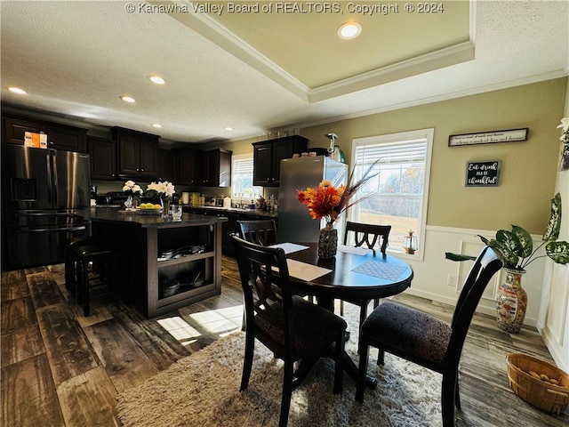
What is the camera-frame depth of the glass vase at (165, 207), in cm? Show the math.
Edges: (165, 199), (165, 218)
Real size across the view ≈ 24.5 cm
Size in the image = 218 − 199 = 19 px
Focal length ≈ 230 px
Distance from the camera = focal length × real size ÷ size in the image = 230 × 24.5 ÷ 19 = 296.6 cm
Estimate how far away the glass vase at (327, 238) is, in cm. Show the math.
Edges: (329, 222), (326, 259)
Real size across the view ≈ 27.5 cm
Size in the image = √((329 − 326)² + (259 − 222)²) = 37 px
Distance from the camera = focal length × real size ÷ size in the image = 230 × 27.5 ÷ 37 = 170.9 cm
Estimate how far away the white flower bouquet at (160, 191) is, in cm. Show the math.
Edges: (148, 184), (172, 197)
Real size across the view ≈ 33.5 cm
Size in the image = √((172 − 148)² + (197 − 184)²) = 27 px
Distance from the camera = focal length × real size ÷ size in the image = 230 × 33.5 ÷ 27 = 285.4 cm
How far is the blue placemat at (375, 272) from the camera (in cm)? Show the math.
Edges: (357, 266), (400, 276)
Real size across the view ≈ 28.6 cm
Size in the image = √((400 − 357)² + (276 − 266)²) = 44 px
Distance from the camera = focal length × real size ÷ size in the image = 230 × 28.6 ÷ 44 = 149.5 cm
